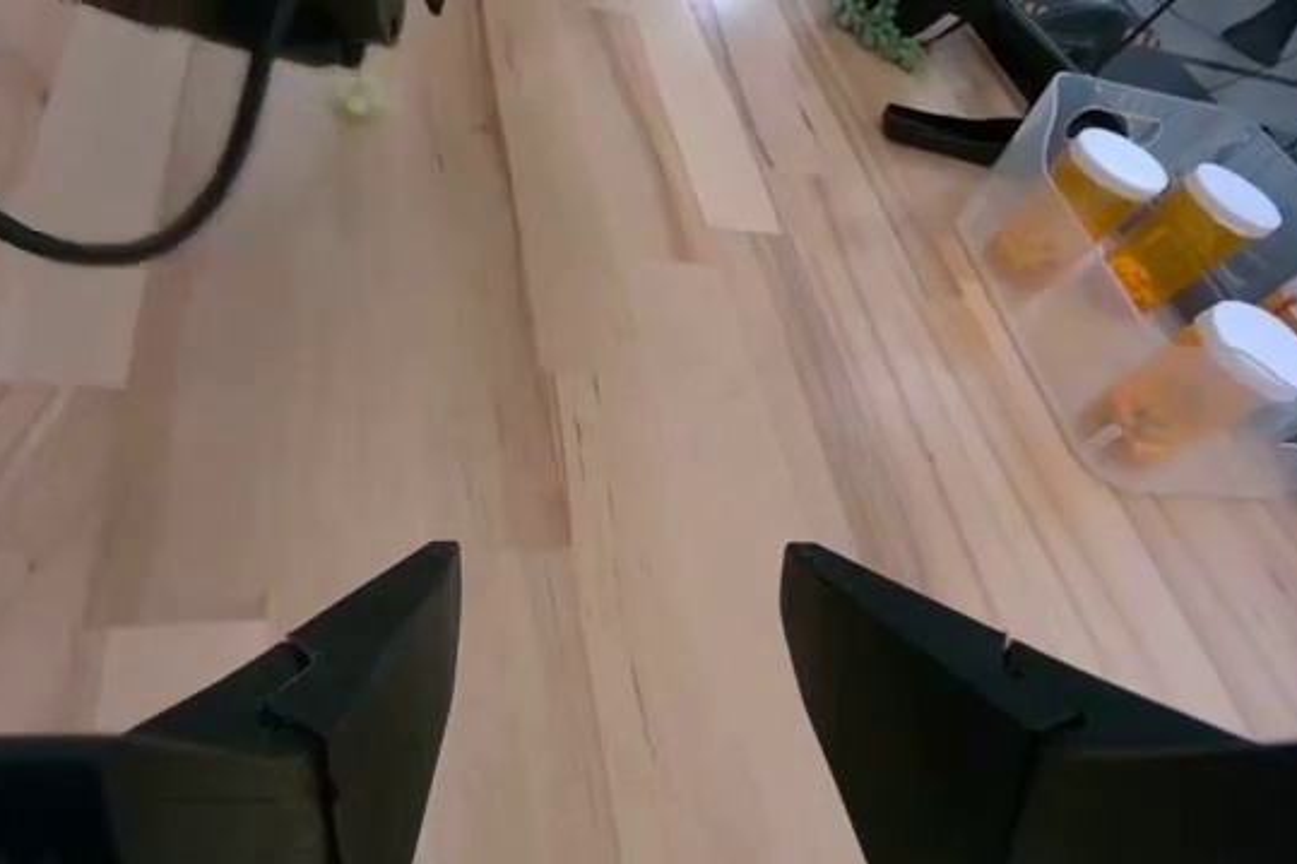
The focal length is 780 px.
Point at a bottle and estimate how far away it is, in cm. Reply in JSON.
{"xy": [1233, 369], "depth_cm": 29.7}
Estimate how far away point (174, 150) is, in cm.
30.4
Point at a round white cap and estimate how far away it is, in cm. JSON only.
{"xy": [1110, 157], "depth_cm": 35.9}
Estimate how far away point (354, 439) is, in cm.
25.7
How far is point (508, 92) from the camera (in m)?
0.384
